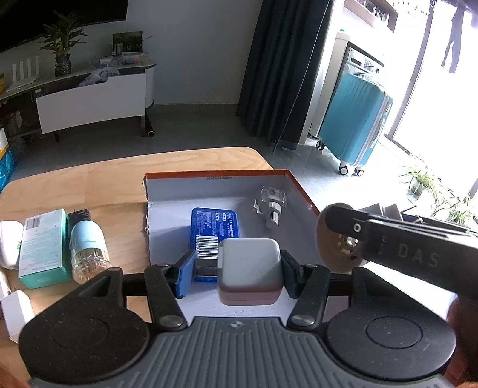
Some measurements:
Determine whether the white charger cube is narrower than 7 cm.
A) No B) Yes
B
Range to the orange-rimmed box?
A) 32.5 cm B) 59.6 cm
A
